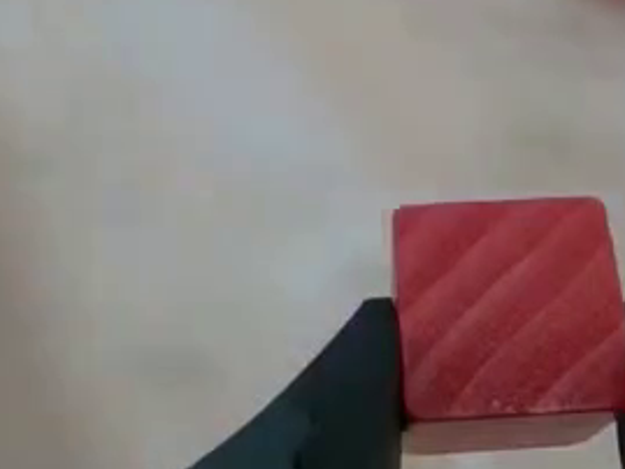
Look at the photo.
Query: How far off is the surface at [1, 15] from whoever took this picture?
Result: 254 mm.
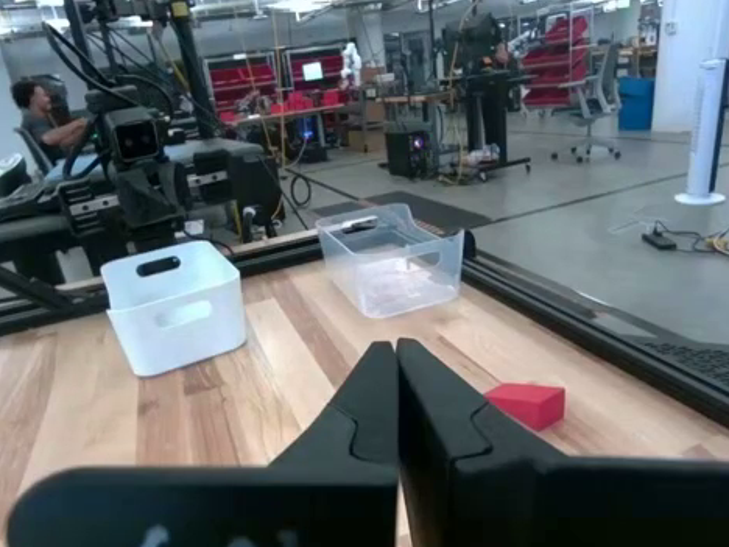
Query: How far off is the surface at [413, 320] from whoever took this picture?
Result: 569 mm.
